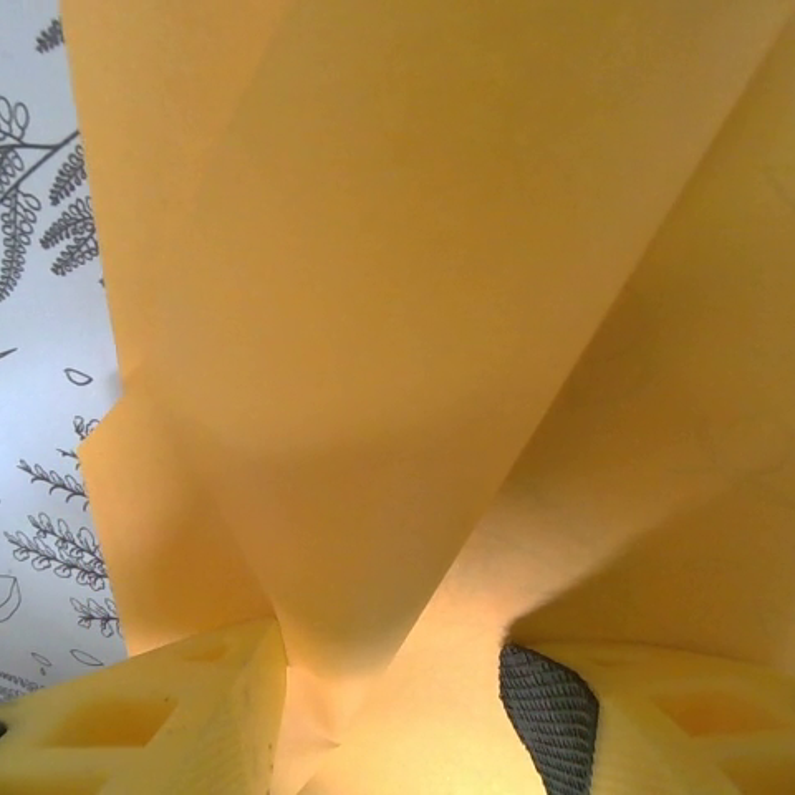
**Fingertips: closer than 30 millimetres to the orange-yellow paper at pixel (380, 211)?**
No

